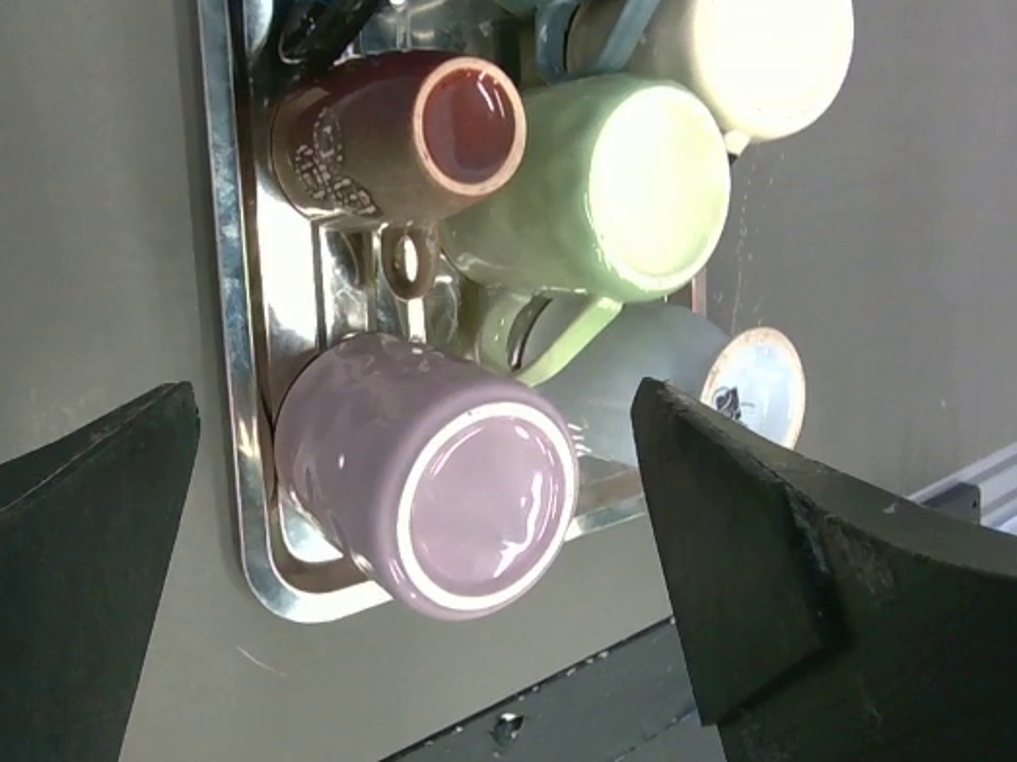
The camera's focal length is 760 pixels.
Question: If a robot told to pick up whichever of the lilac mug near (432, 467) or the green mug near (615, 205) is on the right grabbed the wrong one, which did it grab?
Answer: the lilac mug

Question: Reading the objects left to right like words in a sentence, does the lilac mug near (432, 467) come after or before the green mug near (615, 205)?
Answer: before

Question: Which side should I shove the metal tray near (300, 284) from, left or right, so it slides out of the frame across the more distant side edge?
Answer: left

